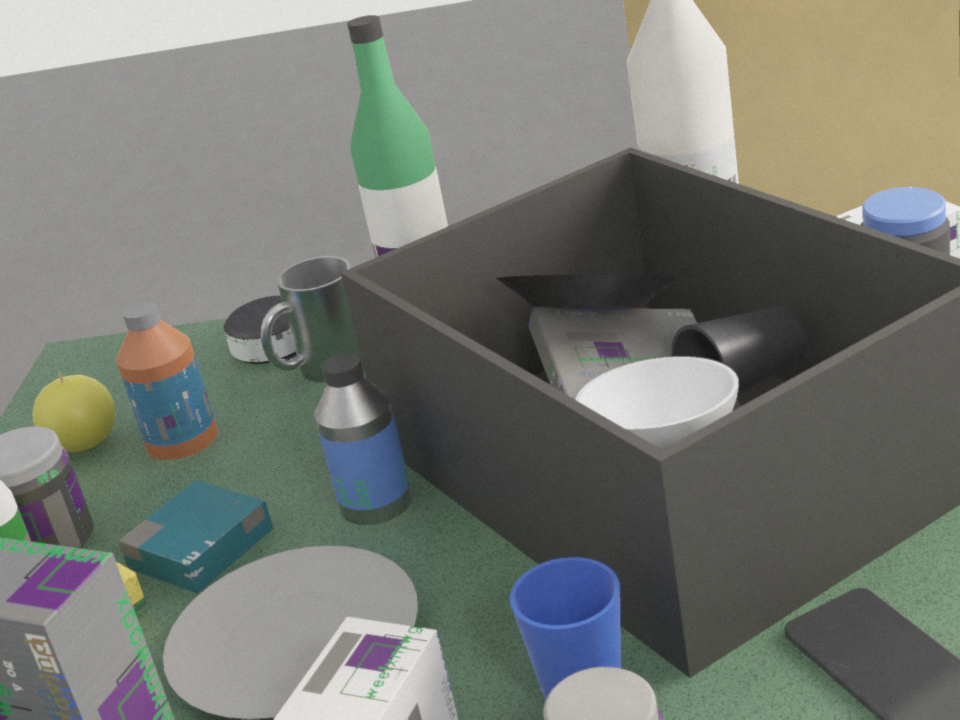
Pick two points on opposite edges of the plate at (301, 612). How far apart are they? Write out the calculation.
True size ≈ 18.1 cm
Edge pixels: (177, 693), (385, 558)
Apparent size = sqrt((385 - 177)^2 + (693 - 558)^2) = 248 px
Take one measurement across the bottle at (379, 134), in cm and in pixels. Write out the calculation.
True size ≈ 7.0 cm
Edge pixels: (350, 141), (423, 124)
Apparent size = sqrt((423 - 350)^2 + (141 - 124)^2) = 75 px
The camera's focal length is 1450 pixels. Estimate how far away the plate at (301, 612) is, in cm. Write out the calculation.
Distance = focal length * true size / apparent size = 1450 * 18.1 / 248 = 105.8 cm
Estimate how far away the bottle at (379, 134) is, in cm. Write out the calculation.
Distance = focal length * true size / apparent size = 1450 * 7.0 / 75 = 135.3 cm
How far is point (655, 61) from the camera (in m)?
1.26
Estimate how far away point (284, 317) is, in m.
1.42
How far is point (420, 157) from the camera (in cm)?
135.0
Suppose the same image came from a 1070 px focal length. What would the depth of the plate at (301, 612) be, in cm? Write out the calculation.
Distance = focal length * true size / apparent size = 1070 * 18.1 / 248 = 78.1 cm
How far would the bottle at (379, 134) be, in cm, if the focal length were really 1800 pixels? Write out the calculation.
Distance = focal length * true size / apparent size = 1800 * 7.0 / 75 = 168.0 cm
